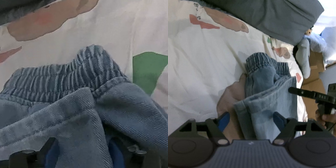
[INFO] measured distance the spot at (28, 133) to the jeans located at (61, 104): 4 centimetres
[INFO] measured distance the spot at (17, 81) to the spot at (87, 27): 16 centimetres
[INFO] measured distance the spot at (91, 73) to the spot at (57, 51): 17 centimetres
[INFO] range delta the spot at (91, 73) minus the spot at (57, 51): -16 centimetres
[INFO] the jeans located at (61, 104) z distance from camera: 16 centimetres
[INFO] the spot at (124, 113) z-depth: 15 centimetres
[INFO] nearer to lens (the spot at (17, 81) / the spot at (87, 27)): the spot at (17, 81)
